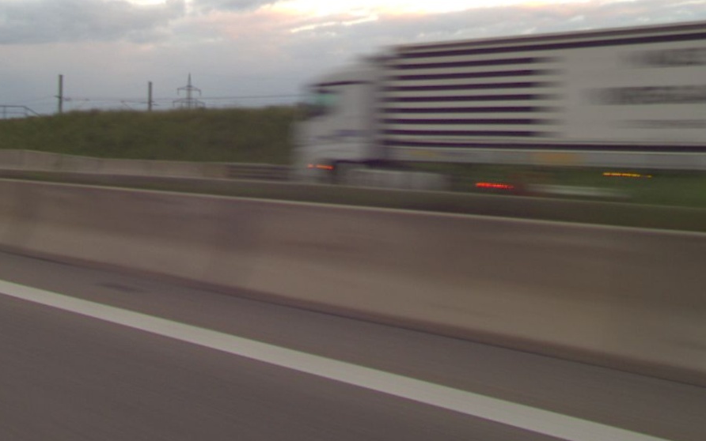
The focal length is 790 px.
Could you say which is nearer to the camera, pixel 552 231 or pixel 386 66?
pixel 552 231

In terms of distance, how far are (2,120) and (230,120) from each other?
2699cm

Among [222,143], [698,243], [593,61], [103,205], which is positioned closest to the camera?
[698,243]

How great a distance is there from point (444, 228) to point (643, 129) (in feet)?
40.1

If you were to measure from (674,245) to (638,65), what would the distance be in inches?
506

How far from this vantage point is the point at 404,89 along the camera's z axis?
20.0 meters

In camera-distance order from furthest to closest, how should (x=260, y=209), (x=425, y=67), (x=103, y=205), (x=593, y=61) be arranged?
(x=425, y=67), (x=593, y=61), (x=103, y=205), (x=260, y=209)

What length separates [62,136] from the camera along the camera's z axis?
4706 centimetres

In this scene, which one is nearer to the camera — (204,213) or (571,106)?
(204,213)

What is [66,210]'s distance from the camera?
8622mm

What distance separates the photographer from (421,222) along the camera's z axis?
602 cm

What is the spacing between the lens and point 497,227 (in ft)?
18.6

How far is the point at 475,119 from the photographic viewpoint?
18934 mm

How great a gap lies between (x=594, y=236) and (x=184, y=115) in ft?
131

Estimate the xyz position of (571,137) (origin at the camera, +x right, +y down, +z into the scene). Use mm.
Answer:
(4659, -1800, 17709)

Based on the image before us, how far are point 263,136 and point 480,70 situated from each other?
790 inches

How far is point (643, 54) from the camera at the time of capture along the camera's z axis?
16740mm

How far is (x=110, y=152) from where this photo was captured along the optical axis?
42.3m

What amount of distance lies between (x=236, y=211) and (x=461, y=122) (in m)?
12.7

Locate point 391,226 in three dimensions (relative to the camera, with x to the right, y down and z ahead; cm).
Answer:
(28, 3, 617)

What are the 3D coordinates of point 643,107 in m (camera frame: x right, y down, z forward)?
(5.86, -2.29, 16.83)

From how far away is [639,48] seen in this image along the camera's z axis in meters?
16.8

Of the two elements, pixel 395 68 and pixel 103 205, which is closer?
pixel 103 205
